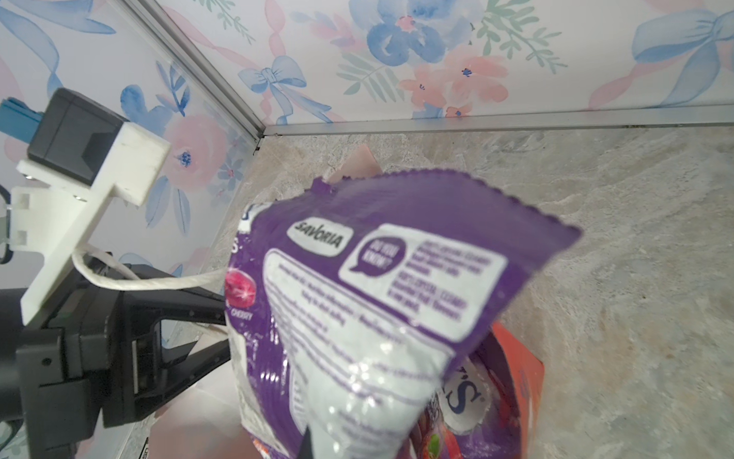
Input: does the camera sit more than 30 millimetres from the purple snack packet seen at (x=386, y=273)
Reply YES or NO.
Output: YES.
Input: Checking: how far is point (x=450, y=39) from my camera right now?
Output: 442 millimetres.
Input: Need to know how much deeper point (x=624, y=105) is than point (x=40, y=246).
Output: 295 millimetres.
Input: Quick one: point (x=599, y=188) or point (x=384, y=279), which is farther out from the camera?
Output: Point (x=599, y=188).
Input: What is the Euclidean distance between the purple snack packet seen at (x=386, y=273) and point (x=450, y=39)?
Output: 450 millimetres.
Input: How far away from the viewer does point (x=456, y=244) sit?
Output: 64 millimetres.
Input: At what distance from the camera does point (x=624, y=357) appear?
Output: 329 millimetres.
